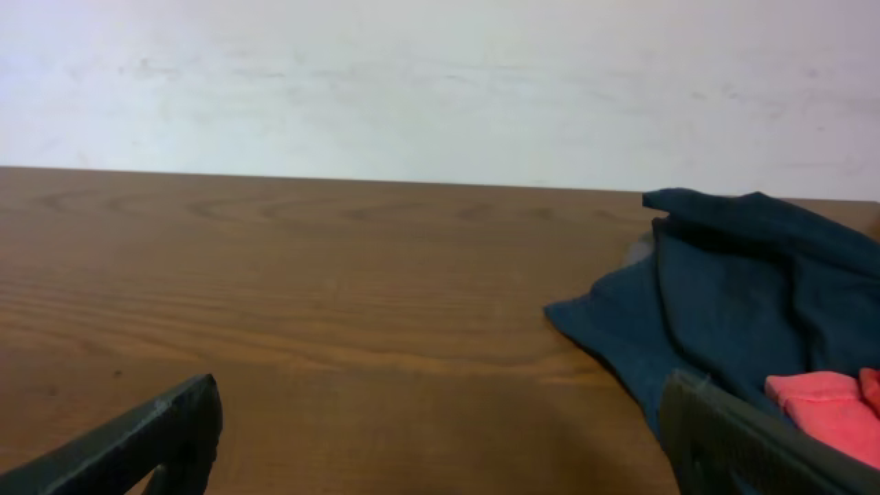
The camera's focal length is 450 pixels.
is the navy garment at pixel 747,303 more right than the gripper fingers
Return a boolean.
true
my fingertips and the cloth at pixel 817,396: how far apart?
around 0.287 m
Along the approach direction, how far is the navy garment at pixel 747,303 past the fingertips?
around 0.212 m
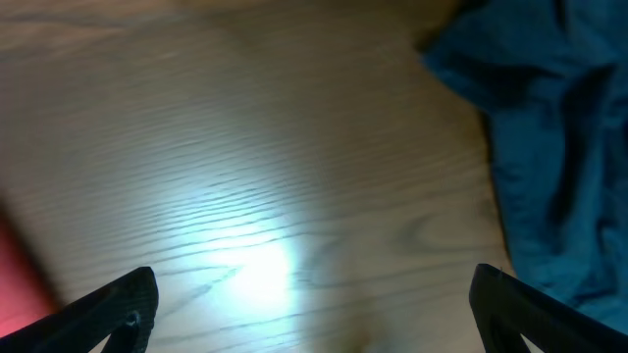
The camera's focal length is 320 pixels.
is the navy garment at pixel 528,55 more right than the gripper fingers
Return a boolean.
true
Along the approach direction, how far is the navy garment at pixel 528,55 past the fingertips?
around 0.176 m
